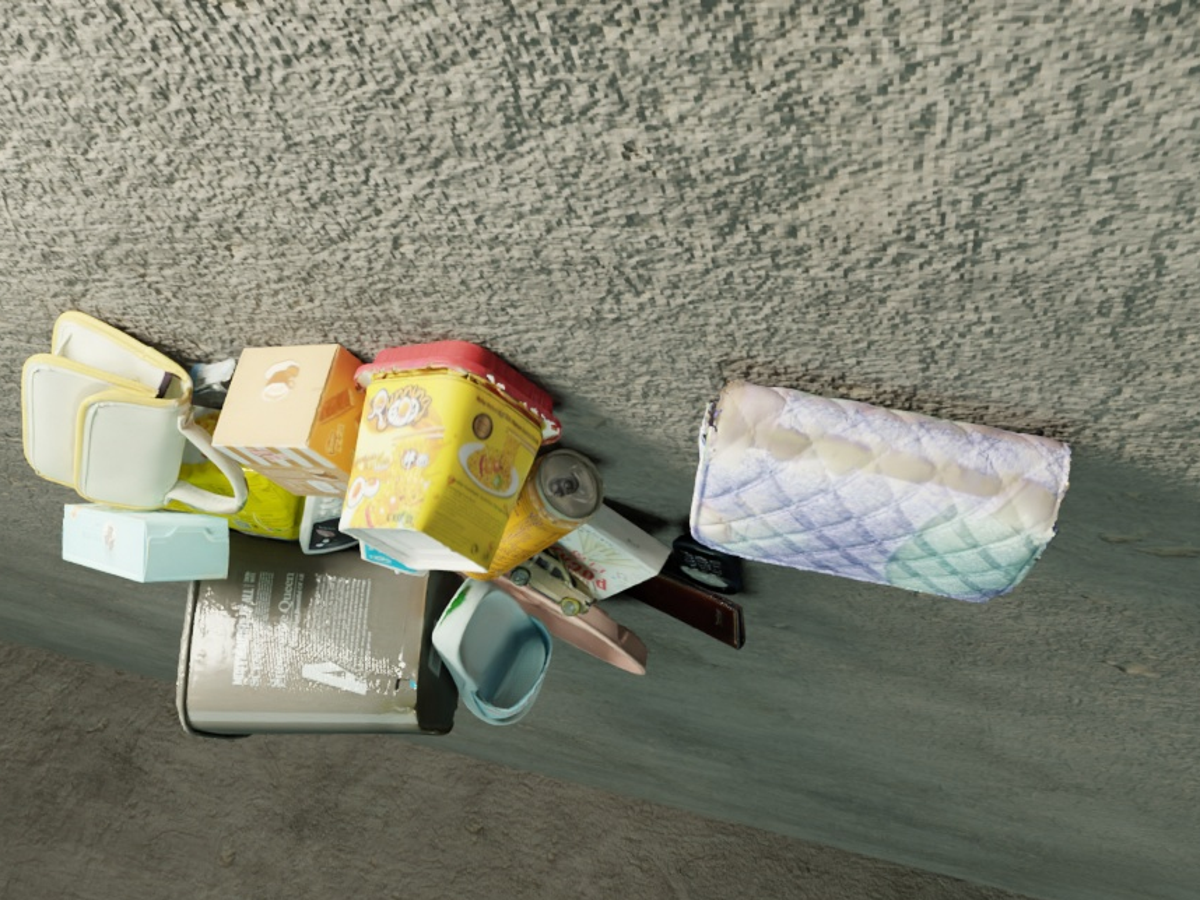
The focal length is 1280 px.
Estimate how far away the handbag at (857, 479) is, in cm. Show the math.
Endpoints: (698, 460), (1054, 529)
Physical size ≈ 20.9 cm
Apparent size = sqrt((1054 - 698)^2 + (529 - 460)^2) = 363 px
Distance = focal length * physical size / apparent size = 1280 * 20.9 / 363 = 73.7 cm
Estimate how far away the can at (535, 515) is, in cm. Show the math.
Endpoints: (570, 449), (490, 580)
Physical size ≈ 11.6 cm
Apparent size = sqrt((570 - 490)^2 + (580 - 449)^2) = 153 px
Distance = focal length * physical size / apparent size = 1280 * 11.6 / 153 = 97.0 cm
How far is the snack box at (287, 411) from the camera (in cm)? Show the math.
Endpoints: (296, 345), (297, 494)
Physical size ≈ 10.5 cm
Apparent size = sqrt((297 - 296)^2 + (494 - 345)^2) = 149 px
Distance = focal length * physical size / apparent size = 1280 * 10.5 / 149 = 90.2 cm
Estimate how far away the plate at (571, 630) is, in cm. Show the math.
Endpoints: (495, 579), (647, 658)
Physical size ≈ 16.1 cm
Apparent size = sqrt((647 - 495)^2 + (658 - 579)^2) = 171 px
Distance = focal length * physical size / apparent size = 1280 * 16.1 / 171 = 120.5 cm
